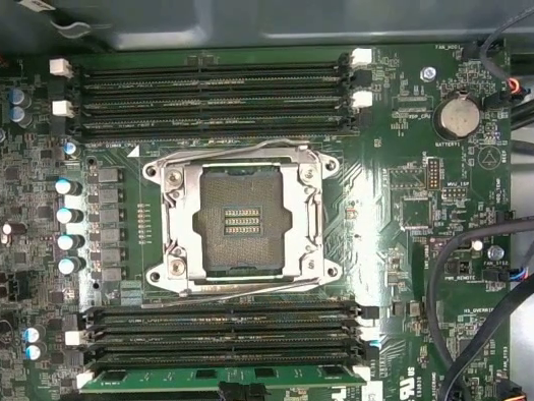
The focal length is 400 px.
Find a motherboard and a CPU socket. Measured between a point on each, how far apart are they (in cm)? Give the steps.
Motherboard: at (210, 218), depth ≈ 21.1 cm
CPU socket: at (241, 208), depth ≈ 21.1 cm
Difference across the image ≈ 1.7 cm
Depth difference = 21.1 - 21.1 = 0.0 cm
Distance = sqrt(difference across the image^2 + depth difference^2) = sqrt(1.7^2 + 0.0^2) = 1.7 cm
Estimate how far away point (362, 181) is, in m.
0.21
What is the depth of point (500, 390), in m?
0.21
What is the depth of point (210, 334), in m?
0.21
